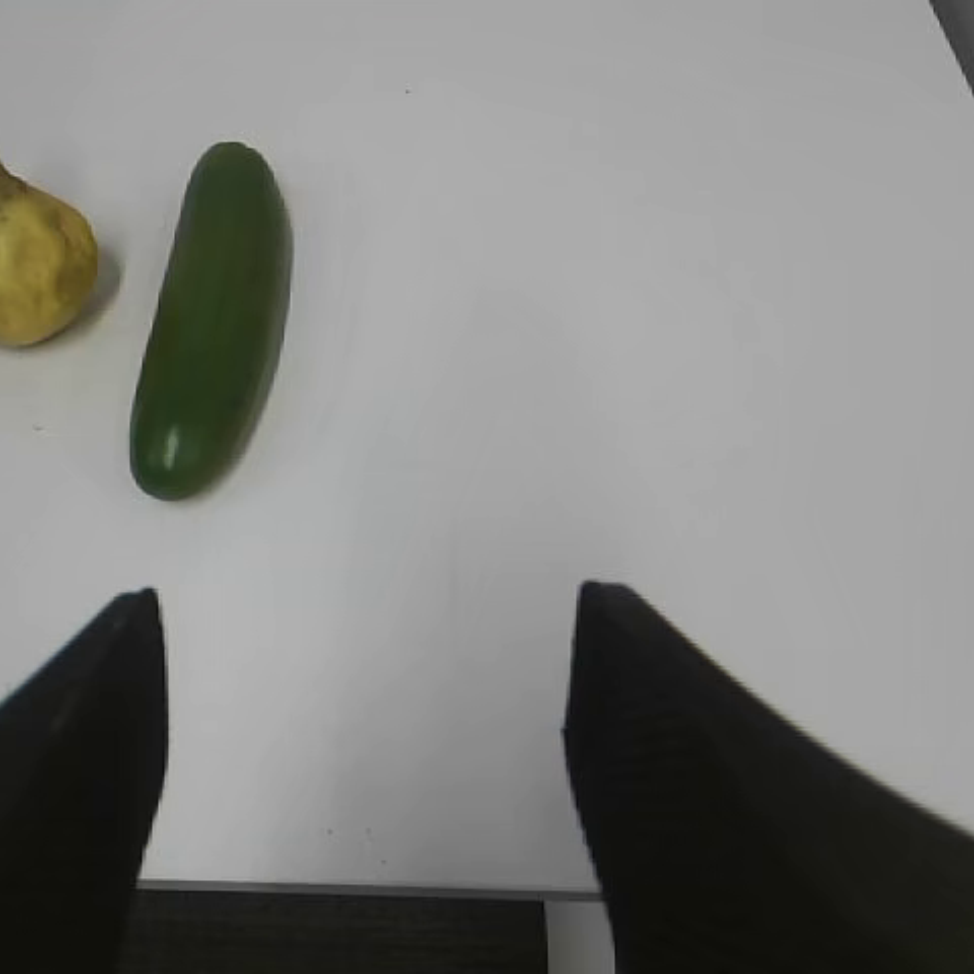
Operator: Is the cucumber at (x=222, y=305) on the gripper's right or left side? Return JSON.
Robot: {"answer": "left"}
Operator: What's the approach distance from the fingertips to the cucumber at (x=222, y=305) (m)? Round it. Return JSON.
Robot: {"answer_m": 0.28}
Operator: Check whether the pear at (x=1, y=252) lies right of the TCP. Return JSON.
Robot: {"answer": false}
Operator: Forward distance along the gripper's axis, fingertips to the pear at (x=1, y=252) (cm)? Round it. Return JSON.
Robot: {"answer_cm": 28}
